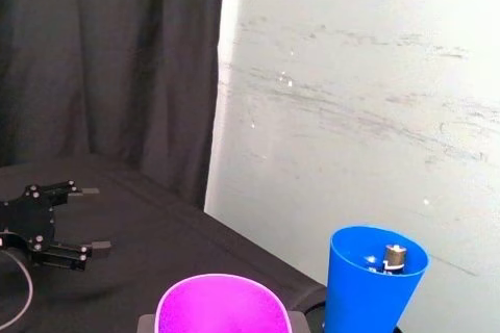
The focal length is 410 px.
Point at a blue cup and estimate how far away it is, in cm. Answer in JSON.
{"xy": [366, 300], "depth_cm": 26.5}
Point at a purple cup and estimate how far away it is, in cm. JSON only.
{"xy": [223, 326], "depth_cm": 16.8}
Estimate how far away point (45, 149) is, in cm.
85.8
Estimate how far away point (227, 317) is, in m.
0.167
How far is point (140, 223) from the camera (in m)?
0.652
